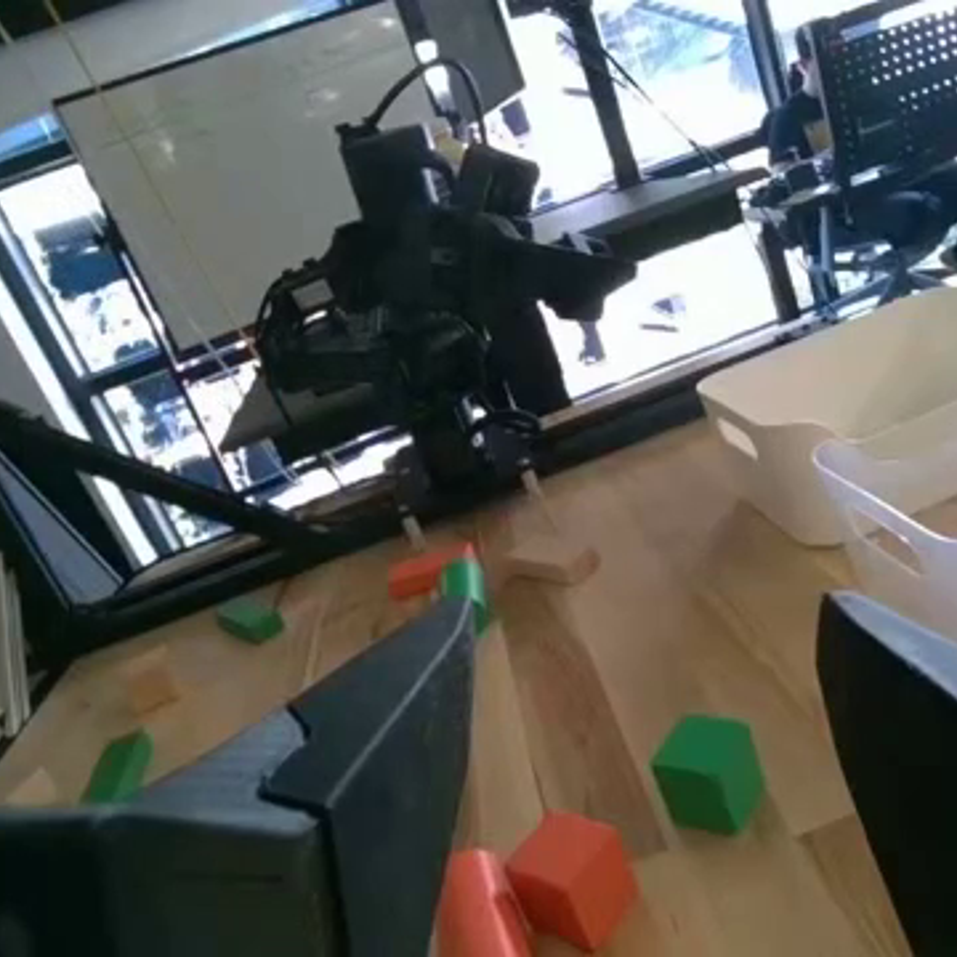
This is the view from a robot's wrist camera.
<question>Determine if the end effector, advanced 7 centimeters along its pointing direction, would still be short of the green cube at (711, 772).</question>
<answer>Yep.</answer>
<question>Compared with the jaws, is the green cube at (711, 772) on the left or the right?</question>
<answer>right</answer>
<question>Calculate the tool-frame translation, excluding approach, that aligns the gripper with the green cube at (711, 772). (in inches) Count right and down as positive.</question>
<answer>(1.6, 6.1)</answer>
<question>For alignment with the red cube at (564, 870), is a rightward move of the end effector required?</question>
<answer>Nope.</answer>
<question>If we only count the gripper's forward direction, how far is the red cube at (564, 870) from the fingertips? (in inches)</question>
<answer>5.3</answer>
